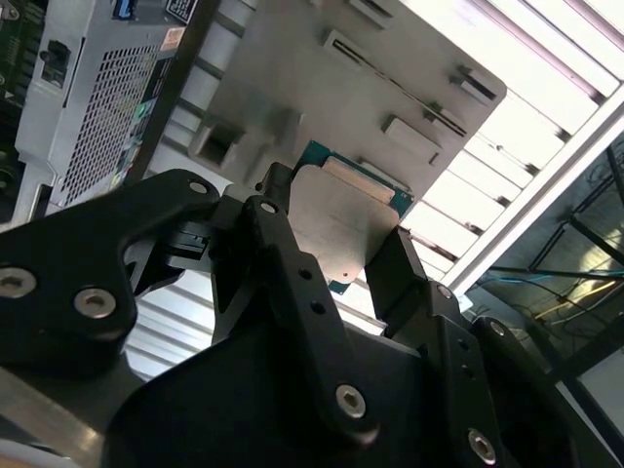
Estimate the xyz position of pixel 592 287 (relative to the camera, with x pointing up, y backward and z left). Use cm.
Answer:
(-20.7, -143.0, -105.6)

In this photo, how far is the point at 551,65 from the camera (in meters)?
0.33

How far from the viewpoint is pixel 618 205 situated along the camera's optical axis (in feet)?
4.16

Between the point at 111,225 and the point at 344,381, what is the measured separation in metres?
0.06

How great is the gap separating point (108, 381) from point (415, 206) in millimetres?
365

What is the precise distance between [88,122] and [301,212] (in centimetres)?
16.1

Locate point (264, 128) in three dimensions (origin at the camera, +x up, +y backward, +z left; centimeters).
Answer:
(9.5, -35.2, 4.2)

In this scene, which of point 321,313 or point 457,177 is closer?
point 321,313

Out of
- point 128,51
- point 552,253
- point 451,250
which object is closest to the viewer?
point 128,51

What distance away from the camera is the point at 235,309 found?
97 mm

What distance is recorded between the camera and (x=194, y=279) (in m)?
0.44

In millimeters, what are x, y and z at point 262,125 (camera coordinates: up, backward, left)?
(97, -351, 44)

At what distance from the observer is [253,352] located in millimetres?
72

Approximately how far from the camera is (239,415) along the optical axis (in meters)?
0.06

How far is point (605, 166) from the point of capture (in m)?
1.21

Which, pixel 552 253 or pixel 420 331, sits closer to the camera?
pixel 420 331

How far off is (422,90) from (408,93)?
0.01 metres

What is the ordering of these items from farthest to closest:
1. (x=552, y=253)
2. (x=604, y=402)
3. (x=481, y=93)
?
(x=552, y=253), (x=604, y=402), (x=481, y=93)

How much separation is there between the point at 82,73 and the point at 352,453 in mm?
205

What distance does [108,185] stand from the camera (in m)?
0.33

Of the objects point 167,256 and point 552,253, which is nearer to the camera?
point 167,256

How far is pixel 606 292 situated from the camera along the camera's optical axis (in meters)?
1.44

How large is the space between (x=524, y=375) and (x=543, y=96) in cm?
33.3
